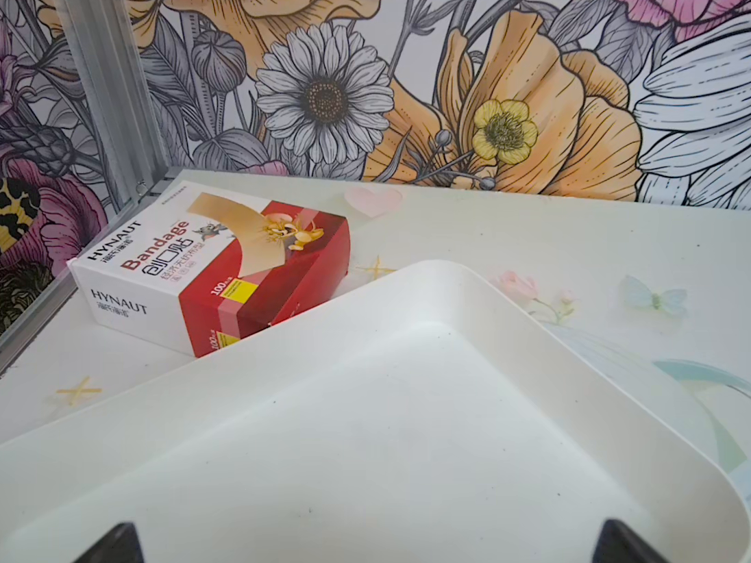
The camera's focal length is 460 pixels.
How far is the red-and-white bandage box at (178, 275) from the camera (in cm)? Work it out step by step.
True size ≈ 14.8 cm
Edges: (93, 314), (318, 211)
Apparent size = √((318 - 93)² + (314 - 211)²) = 247 px
Depth = focal length × true size / apparent size = 460 × 14.8 / 247 = 27.6 cm
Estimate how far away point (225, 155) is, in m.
0.481
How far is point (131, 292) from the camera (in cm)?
25.4
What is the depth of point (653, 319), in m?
0.304
